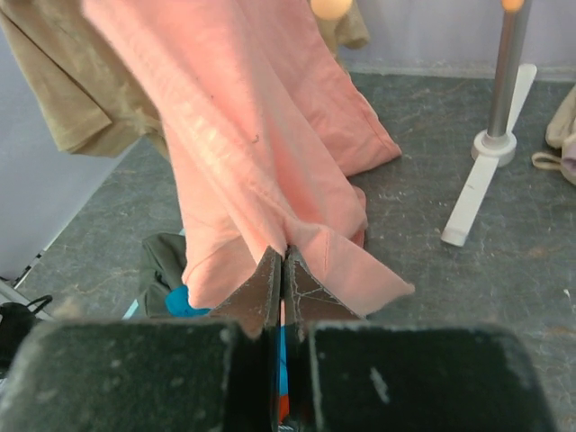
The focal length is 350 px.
How much distance separates the camera from the spot at pixel (251, 293)? Use centimeters.
Answer:
9.4 centimeters
Work out how far the spot at pixel (514, 244) is from the camera's viewpoint. Use centimeters.
Answer:
45.5 centimeters
distance camera the spot at pixel (540, 27)
Use centimeters.
Answer:
54.3 centimeters
